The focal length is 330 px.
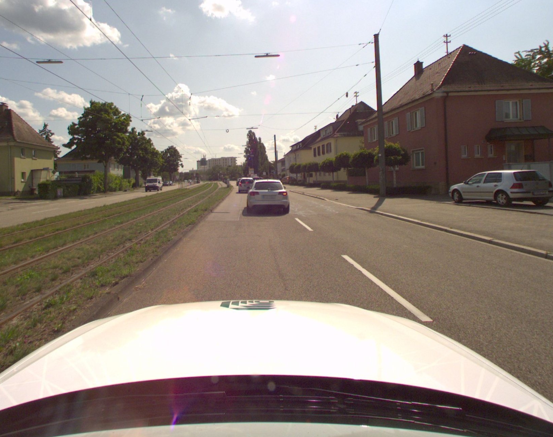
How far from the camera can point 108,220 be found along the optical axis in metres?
11.9

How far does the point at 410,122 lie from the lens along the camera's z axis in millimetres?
25643

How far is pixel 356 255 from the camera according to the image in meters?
6.63

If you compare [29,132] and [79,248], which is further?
[29,132]

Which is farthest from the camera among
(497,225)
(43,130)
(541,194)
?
(43,130)

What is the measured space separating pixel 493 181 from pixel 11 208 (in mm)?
30476

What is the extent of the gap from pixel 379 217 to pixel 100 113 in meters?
37.9

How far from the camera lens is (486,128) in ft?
75.0

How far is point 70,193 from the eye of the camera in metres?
36.4

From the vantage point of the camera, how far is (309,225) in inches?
419

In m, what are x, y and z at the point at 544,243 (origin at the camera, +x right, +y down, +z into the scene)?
(5.43, 0.45, 7.50)

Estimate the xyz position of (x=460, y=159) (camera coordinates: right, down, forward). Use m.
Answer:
(12.03, -3.98, 22.89)

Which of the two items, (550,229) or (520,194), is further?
(520,194)

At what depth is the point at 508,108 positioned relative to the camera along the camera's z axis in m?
23.3

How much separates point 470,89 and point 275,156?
170ft

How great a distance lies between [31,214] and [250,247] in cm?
1640

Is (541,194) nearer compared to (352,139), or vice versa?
(541,194)

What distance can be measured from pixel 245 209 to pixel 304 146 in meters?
51.8

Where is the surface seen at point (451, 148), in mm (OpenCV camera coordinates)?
(11435, -4683, 22721)

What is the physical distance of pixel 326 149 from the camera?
48.1 m

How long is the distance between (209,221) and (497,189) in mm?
11573

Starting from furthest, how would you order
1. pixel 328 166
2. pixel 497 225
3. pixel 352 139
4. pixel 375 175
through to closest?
pixel 352 139, pixel 328 166, pixel 375 175, pixel 497 225

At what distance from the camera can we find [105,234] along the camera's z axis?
915 cm
